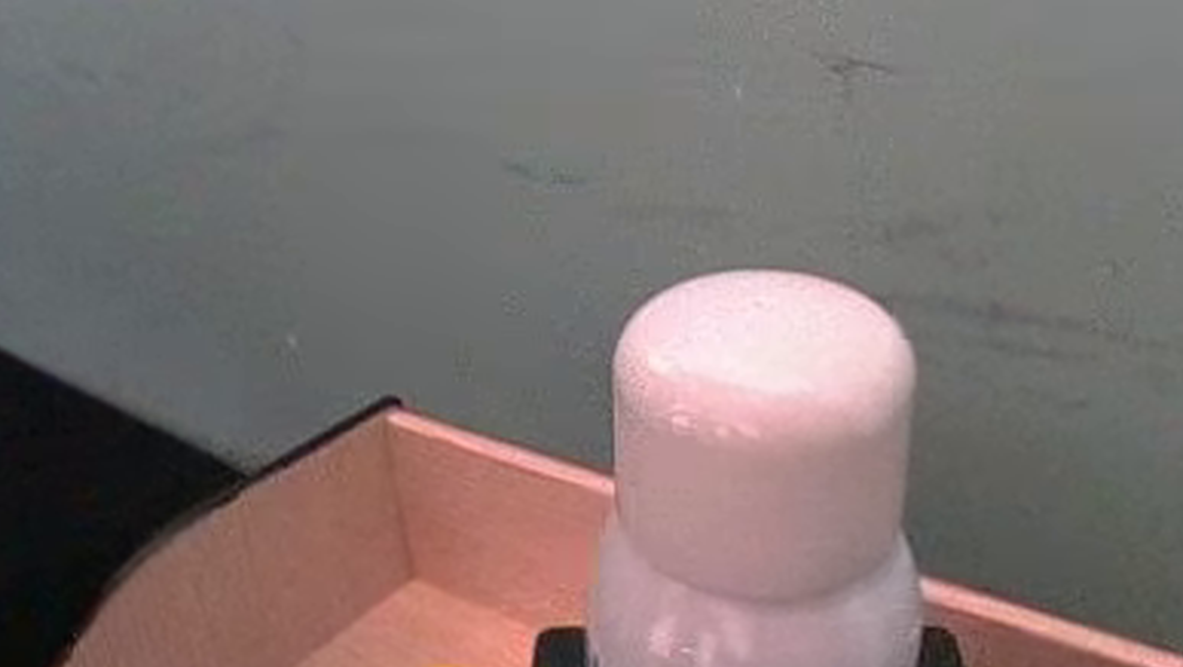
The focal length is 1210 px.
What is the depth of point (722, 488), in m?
0.12
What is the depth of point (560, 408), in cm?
41.6
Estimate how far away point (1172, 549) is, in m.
0.29
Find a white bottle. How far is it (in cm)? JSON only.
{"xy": [753, 610], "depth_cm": 13.1}
